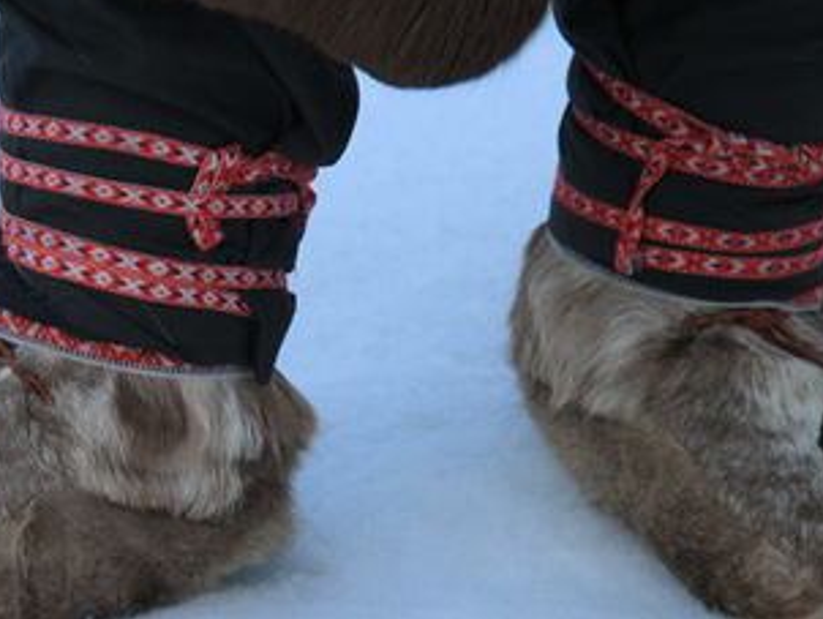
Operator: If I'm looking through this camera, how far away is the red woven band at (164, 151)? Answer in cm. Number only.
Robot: 109.0
